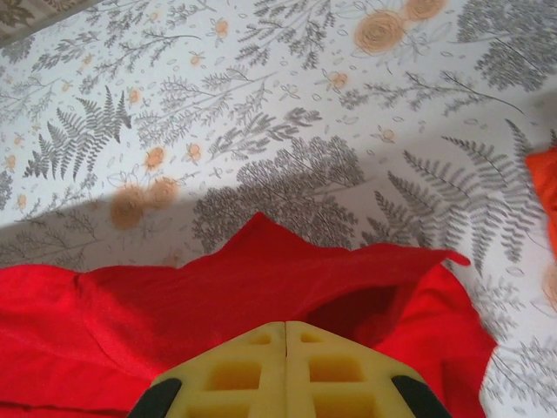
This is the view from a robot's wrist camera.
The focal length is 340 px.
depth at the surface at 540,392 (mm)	204
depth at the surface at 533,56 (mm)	242
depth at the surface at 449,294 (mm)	213
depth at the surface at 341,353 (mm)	72
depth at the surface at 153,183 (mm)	329
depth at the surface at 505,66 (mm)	247
